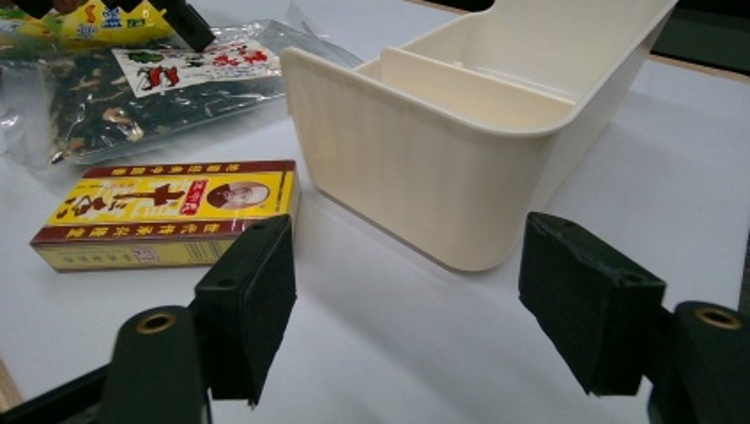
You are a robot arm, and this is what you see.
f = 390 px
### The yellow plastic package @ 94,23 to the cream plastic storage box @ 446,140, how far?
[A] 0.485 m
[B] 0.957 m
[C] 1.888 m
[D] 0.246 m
A

